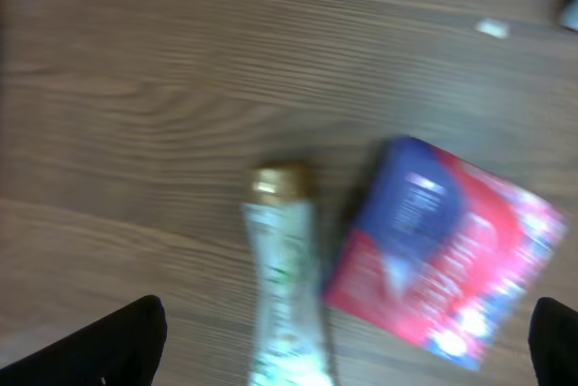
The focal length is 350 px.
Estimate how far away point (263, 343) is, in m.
0.28
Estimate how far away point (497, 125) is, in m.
0.27
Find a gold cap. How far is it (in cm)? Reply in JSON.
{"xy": [278, 186], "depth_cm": 24.1}
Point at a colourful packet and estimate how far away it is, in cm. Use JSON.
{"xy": [454, 237], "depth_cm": 22.5}
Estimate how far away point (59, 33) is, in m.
0.29
